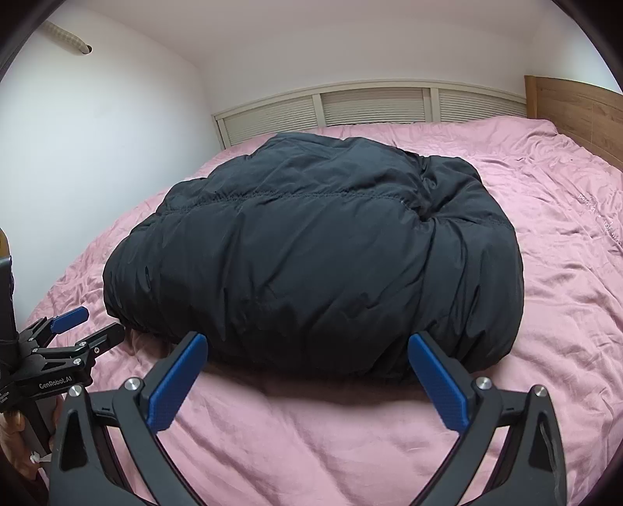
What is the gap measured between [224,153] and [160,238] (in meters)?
1.217

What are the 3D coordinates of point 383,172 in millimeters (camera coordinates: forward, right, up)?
(220, 74, 91)

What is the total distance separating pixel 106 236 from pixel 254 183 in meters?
0.704

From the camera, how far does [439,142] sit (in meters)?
0.750

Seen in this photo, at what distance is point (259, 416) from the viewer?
186mm

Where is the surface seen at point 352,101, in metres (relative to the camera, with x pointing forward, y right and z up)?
(1.246, 0.275, 1.033)

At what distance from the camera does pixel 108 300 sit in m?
0.242

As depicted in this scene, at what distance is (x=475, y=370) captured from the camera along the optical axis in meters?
0.142

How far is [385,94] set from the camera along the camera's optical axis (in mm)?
1161

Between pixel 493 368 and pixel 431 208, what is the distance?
0.183 meters

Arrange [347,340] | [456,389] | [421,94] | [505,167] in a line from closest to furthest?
1. [456,389]
2. [347,340]
3. [505,167]
4. [421,94]

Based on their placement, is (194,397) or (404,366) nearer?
(404,366)

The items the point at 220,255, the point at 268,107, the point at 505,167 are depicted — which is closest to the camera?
the point at 220,255

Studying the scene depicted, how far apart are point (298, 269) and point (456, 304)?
0.381 feet

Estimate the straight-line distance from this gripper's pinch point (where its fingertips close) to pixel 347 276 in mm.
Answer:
49

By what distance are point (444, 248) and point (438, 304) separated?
46 millimetres

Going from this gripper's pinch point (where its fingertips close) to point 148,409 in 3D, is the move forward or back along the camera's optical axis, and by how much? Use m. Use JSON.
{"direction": "back", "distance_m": 0.073}

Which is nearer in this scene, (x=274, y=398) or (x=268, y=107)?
(x=274, y=398)

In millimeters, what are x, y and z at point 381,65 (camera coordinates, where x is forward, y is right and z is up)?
(1014, 431, 1184)

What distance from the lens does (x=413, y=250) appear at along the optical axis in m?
0.162

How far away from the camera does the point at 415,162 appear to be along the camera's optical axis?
0.298m

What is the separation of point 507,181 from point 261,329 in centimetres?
68.7

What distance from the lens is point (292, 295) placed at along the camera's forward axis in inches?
6.50

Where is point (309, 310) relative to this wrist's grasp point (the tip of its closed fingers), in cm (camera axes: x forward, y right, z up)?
(3.1, -0.1, 0.5)

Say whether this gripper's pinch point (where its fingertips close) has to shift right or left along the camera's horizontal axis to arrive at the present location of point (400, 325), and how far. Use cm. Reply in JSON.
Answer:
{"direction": "right", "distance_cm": 6.0}

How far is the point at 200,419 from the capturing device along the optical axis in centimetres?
18.4
